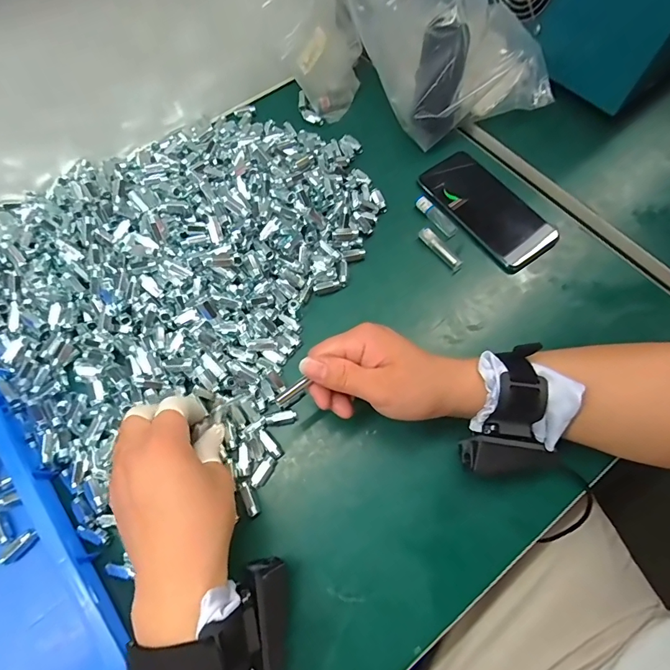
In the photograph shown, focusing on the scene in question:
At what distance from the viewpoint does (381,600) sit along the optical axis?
313mm

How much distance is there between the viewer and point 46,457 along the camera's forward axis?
33.6cm

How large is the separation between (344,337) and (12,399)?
11.86 inches

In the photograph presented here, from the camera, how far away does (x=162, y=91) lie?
0.479m

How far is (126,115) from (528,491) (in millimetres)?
576

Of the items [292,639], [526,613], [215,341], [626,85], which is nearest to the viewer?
[292,639]

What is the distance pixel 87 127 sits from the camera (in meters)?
0.460

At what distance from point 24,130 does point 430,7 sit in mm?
496

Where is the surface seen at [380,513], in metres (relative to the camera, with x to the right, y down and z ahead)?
(0.037, 0.148, 0.335)

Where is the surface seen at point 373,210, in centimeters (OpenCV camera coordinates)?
(4.3, -13.8, 44.8)

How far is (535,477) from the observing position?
1.077 ft

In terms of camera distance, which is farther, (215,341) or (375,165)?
(375,165)

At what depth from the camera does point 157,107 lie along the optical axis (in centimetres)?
48.5

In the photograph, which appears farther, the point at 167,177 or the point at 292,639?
the point at 167,177

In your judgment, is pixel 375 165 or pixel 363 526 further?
pixel 375 165

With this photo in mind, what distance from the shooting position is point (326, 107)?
19.92 inches

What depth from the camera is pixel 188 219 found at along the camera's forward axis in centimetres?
39.3

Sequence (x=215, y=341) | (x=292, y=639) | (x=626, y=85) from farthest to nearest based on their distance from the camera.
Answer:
(x=626, y=85) > (x=215, y=341) > (x=292, y=639)

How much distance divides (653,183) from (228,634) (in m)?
0.599

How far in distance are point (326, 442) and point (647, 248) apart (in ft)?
1.280

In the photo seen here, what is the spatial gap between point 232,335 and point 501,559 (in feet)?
0.964

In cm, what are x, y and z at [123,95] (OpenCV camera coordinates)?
(-24.4, -27.6, 46.5)

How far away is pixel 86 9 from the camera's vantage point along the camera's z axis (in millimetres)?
415
